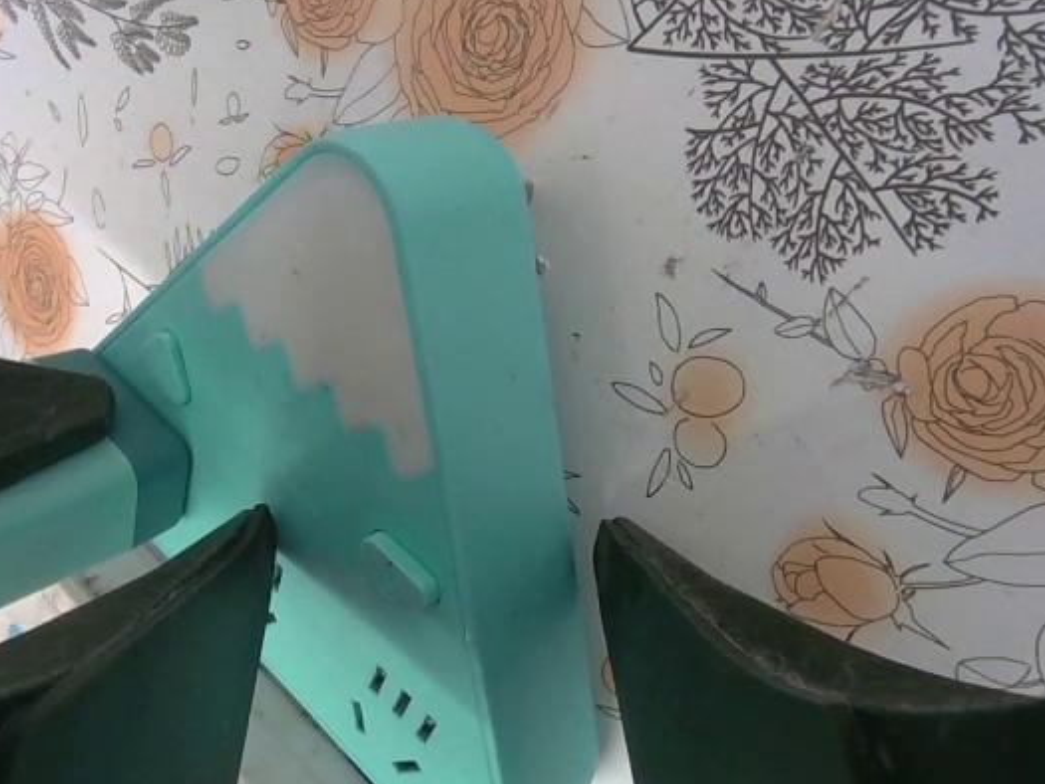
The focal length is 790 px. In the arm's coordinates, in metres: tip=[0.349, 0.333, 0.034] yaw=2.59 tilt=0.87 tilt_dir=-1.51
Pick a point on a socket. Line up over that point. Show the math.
Socket: pixel (440, 494)
Where the gripper would land: (434, 531)
Error right in the image ≈ 0.017 m
Error up in the image ≈ 0.015 m
Image right, in the arm's axes = (cos(yaw), sin(yaw)) = (cos(2.59), sin(2.59)) = (-0.852, 0.524)
Image up, in the arm's axes = (-sin(yaw), cos(yaw)) = (-0.524, -0.852)
Move = error right × image right + error up × image up = 0.017 × (-0.852, 0.524) + 0.015 × (-0.524, -0.852) = (-0.022, -0.004) m
Goal = tip + move = (0.349, 0.333) + (-0.022, -0.004) = (0.327, 0.329) m
Length of the move = √((-0.022)² + (-0.004)²) = 0.022 m
Lined up to begin with (within 0.02 m)? 0.022 ≥ 0.02, so no
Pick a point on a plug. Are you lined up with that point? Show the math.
Plug: pixel (22, 524)
Where the gripper would land: (434, 531)
Error right in the image ≈ -0.051 m
Error up in the image ≈ 0.005 m
Image right, in the arm's axes = (cos(yaw), sin(yaw)) = (cos(2.59), sin(2.59)) = (-0.852, 0.524)
Image up, in the arm's axes = (-sin(yaw), cos(yaw)) = (-0.524, -0.852)
Move = error right × image right + error up × image up = -0.051 × (-0.852, 0.524) + 0.005 × (-0.524, -0.852) = (0.041, -0.031) m
Goal = tip + move = (0.349, 0.333) + (0.041, -0.031) = (0.390, 0.302) m
Length of the move = √(0.041² + (-0.031)²) = 0.051 m
Lined up (within 0.02 m)? 0.051 ≥ 0.02, so no
